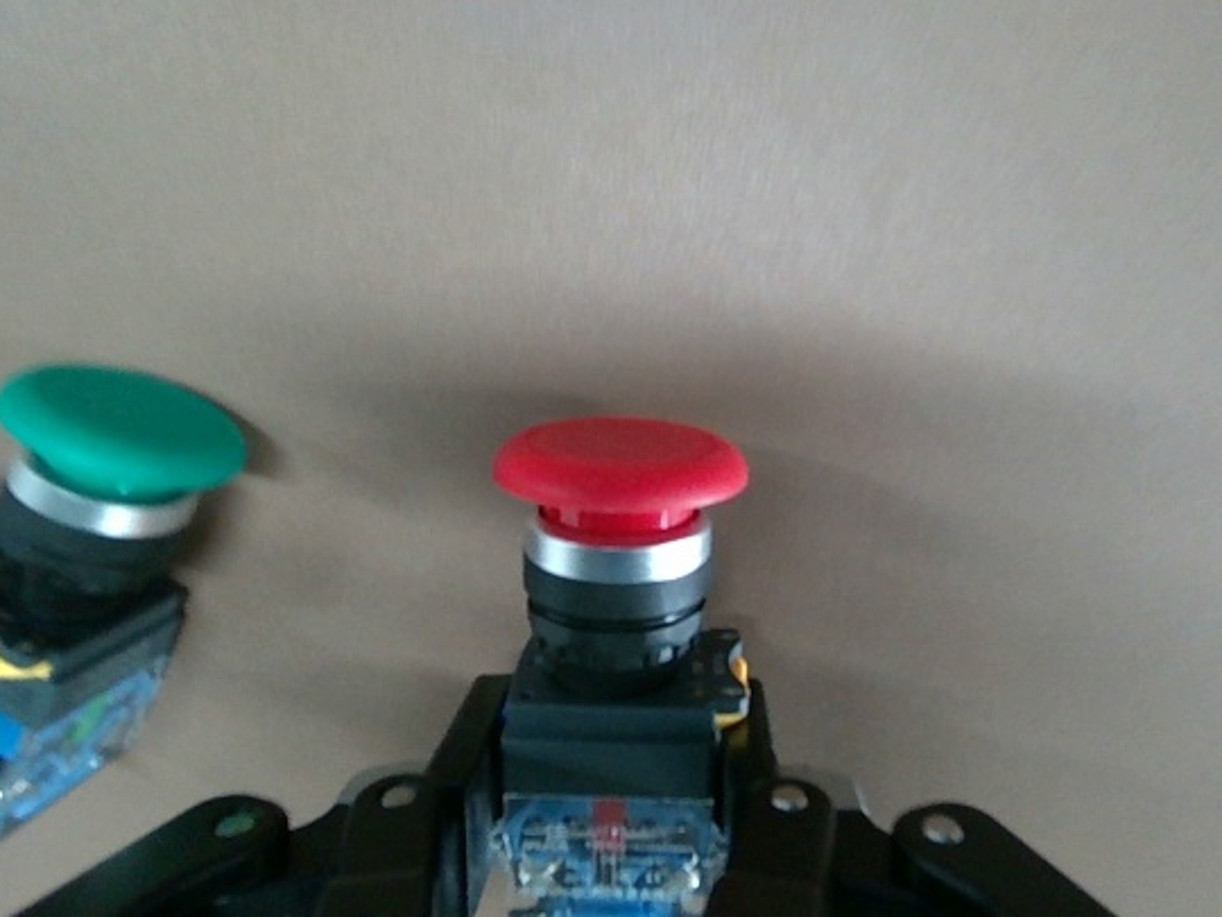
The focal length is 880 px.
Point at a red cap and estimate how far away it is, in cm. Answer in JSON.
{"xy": [607, 478], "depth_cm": 13.2}
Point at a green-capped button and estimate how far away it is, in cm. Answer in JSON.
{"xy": [114, 433], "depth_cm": 14.3}
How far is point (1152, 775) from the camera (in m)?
0.171
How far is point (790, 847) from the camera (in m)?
0.107
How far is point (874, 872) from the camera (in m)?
0.108
